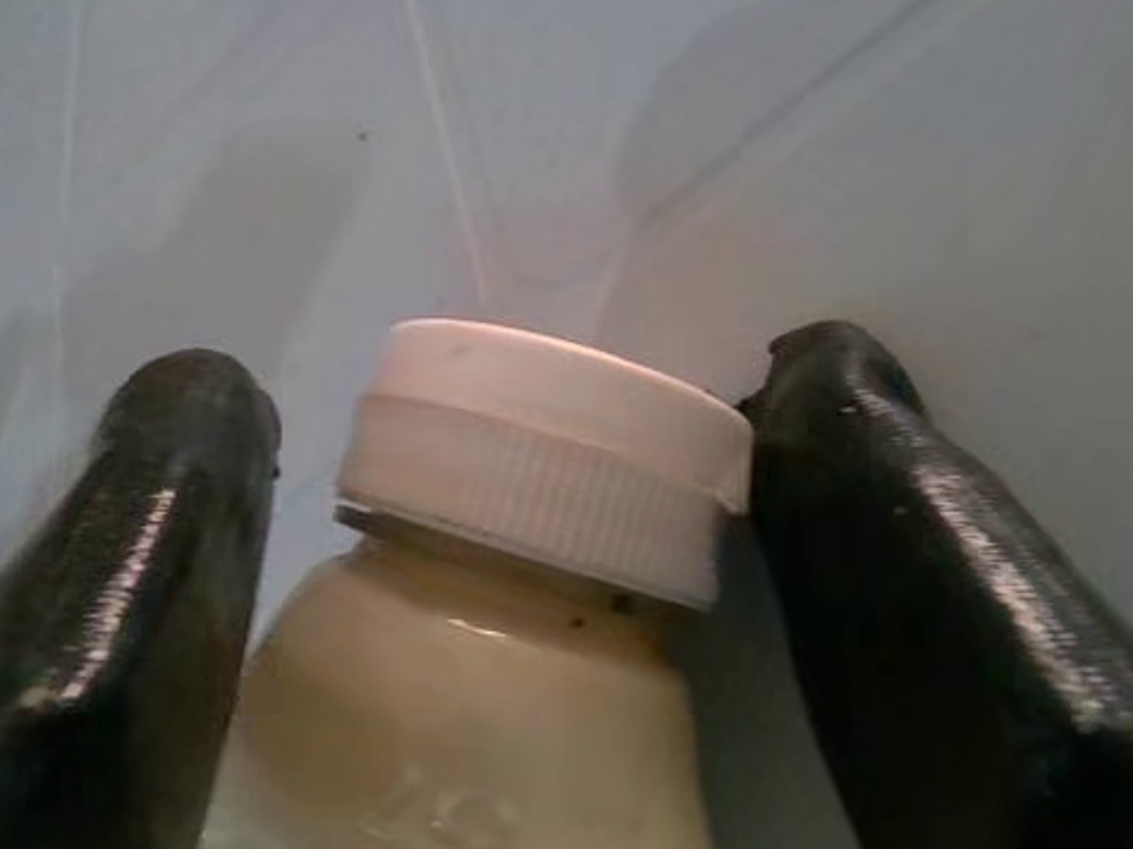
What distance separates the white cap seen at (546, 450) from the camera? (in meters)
Looks like 0.083m.
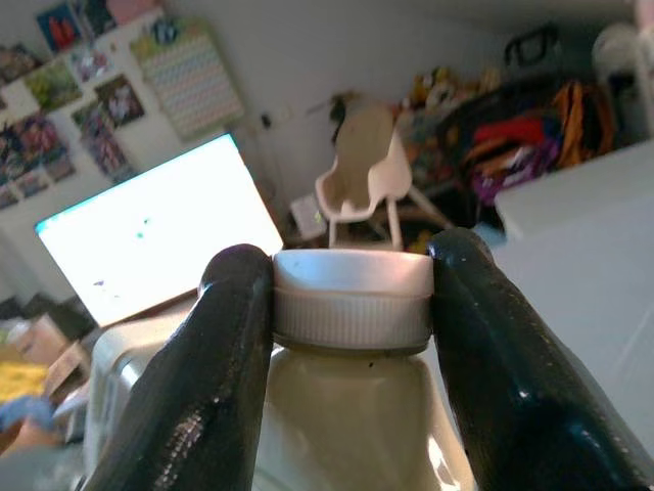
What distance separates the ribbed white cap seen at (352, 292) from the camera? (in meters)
Looks like 0.085m.
